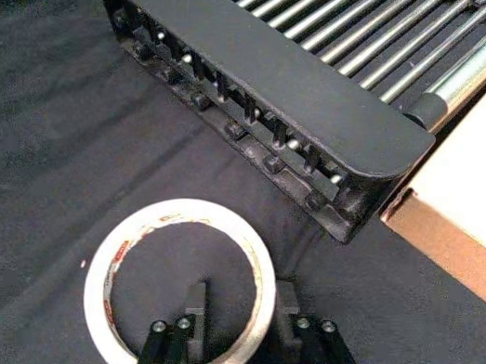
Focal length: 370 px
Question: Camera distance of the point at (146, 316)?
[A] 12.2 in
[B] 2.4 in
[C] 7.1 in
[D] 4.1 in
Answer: [C]

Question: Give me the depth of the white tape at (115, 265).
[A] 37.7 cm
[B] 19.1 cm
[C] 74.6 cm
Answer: [B]

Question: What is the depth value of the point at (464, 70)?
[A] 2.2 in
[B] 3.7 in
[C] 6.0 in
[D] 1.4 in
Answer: [C]

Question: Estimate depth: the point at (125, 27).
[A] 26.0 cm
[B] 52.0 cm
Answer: [A]

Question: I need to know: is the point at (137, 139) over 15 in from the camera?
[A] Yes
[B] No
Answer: [B]

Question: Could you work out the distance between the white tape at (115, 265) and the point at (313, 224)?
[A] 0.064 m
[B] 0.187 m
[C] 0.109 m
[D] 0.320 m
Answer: [C]

